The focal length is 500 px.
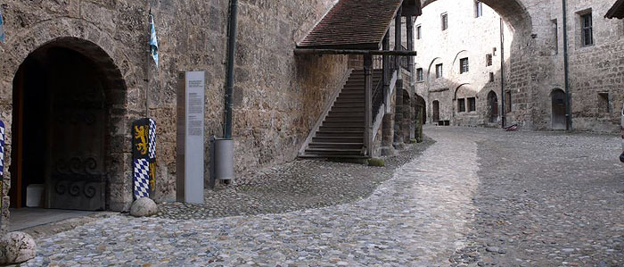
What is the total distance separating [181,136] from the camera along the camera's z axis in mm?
6203

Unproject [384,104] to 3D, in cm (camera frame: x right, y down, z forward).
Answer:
(176, -71, 1220)

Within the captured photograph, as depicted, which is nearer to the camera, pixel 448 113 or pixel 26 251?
pixel 26 251

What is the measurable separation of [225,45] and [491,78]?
24411 millimetres

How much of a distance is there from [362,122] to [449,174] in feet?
10.3

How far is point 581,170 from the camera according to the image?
929cm

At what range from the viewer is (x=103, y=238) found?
441 cm

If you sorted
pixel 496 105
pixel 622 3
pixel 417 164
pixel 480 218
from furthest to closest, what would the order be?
pixel 496 105 > pixel 417 164 > pixel 622 3 > pixel 480 218

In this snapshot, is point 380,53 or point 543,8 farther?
point 543,8

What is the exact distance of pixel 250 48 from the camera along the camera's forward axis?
8500 mm

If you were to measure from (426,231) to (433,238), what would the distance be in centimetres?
28

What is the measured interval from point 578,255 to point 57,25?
4782 millimetres

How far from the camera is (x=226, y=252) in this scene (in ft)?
13.2

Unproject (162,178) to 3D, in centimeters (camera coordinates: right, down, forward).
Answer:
(-184, 55, 622)

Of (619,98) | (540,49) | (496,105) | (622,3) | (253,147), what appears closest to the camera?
(622,3)

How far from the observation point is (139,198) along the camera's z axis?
5.51 meters

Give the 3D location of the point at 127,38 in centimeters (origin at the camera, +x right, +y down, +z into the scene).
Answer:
(-202, -103, 549)

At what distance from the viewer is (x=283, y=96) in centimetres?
1000

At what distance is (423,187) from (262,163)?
2.94 m

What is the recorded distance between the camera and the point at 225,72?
305 inches

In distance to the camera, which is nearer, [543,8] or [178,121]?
[178,121]

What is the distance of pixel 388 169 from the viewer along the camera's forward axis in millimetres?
10211

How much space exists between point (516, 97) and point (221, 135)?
21.2 metres
